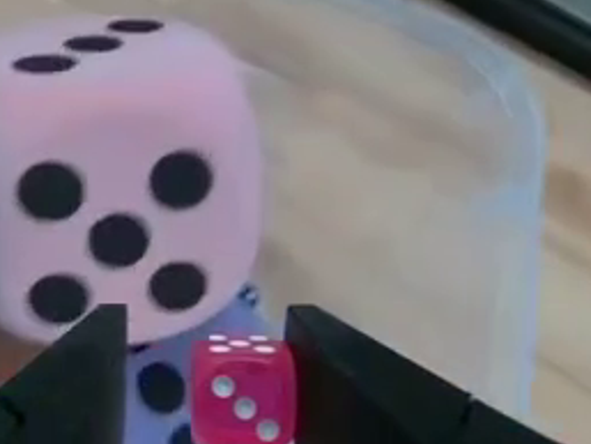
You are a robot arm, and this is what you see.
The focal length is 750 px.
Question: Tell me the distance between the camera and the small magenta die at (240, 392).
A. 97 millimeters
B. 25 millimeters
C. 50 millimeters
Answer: A.

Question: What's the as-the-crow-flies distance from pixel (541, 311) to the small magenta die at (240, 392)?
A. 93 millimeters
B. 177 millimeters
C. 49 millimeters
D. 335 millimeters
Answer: D.

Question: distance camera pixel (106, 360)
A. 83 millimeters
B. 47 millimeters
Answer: A.

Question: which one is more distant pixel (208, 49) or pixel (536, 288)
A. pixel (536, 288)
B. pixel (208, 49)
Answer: A.

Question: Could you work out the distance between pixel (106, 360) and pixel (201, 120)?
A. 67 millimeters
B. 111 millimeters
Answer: B.

